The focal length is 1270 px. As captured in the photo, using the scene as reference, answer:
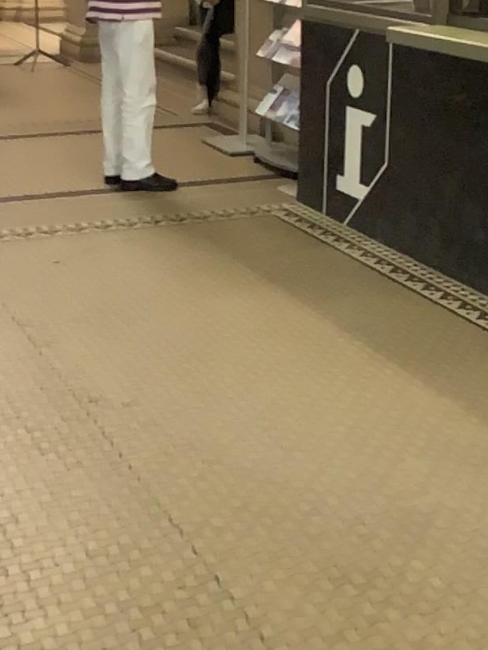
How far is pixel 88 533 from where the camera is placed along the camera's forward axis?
122 inches

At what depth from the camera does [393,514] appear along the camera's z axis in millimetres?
3205

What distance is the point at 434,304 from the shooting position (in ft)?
15.8

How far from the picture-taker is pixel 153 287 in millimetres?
4899

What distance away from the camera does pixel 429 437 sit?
3.66 m

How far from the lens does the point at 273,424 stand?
3728 mm

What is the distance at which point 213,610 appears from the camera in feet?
9.10

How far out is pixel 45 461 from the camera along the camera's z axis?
346 centimetres
